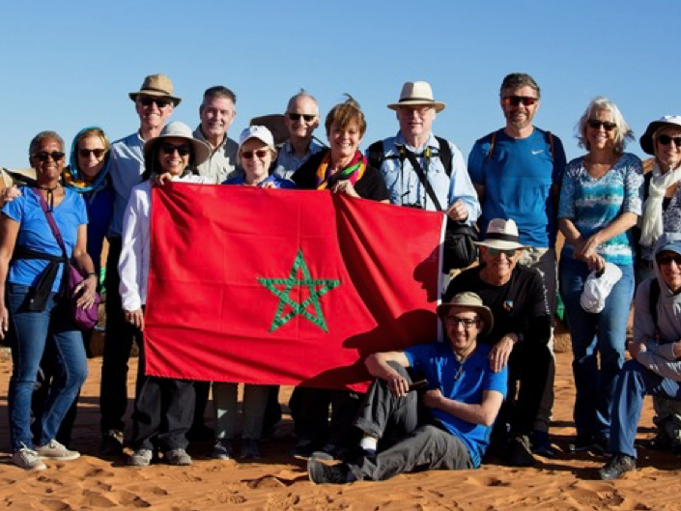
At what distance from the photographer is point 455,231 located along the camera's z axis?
7.97 metres

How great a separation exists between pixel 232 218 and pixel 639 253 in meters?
2.99

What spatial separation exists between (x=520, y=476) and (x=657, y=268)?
1685 mm

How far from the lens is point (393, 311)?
7.92 m

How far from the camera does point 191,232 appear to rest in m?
7.90

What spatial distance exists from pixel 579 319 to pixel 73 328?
3.60m

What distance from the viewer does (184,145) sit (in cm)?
782

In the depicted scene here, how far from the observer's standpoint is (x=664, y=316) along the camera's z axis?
7472 mm

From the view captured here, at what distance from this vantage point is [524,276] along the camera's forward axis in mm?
7836

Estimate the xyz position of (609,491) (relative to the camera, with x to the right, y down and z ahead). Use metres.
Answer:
(1.73, 1.52, 7.06)

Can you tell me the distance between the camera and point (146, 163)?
7933 mm

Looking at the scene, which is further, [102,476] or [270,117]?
[270,117]

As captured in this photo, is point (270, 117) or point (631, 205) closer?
point (631, 205)

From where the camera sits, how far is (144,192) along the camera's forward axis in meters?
7.78

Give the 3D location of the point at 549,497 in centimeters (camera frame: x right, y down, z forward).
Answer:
(131, 153, 689)

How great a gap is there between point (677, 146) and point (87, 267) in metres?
4.29

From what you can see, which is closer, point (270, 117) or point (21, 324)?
point (21, 324)

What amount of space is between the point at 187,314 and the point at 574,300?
9.14 feet

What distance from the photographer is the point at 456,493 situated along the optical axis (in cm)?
699

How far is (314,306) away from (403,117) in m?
1.57

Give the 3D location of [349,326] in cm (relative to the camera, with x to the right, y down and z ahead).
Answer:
(6, 52, 796)
